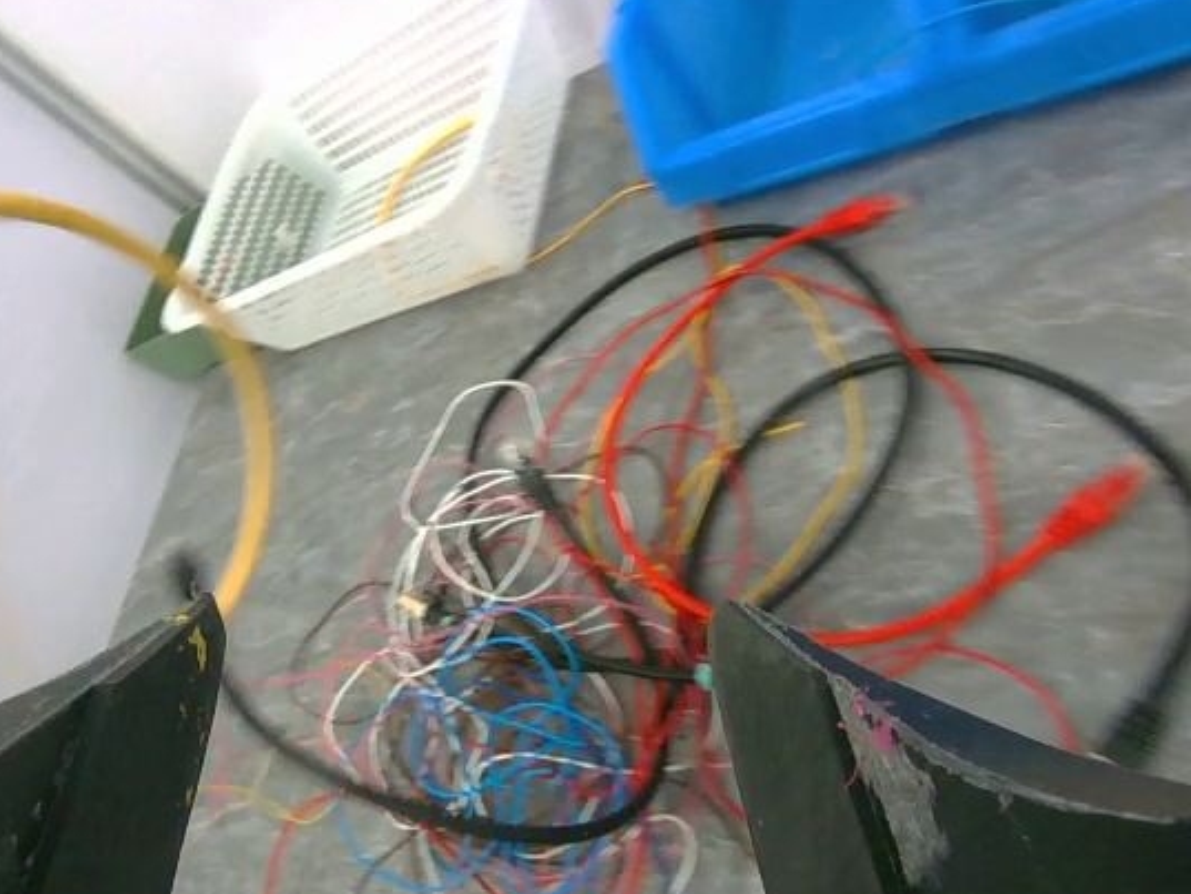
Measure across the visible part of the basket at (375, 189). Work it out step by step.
Physical span ≈ 34.1 cm
Edges: (209, 291), (565, 77)
Span in the image = sqrt((565 - 209)^2 + (291 - 77)^2) = 415 px
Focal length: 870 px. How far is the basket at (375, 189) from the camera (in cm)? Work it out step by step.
Distance = focal length * physical span / span in the image = 870 * 34.1 / 415 = 71.5 cm
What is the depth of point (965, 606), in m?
0.333
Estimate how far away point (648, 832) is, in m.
0.372
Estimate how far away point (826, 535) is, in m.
0.384
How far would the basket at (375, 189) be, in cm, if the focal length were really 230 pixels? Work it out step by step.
Distance = focal length * physical span / span in the image = 230 * 34.1 / 415 = 18.9 cm
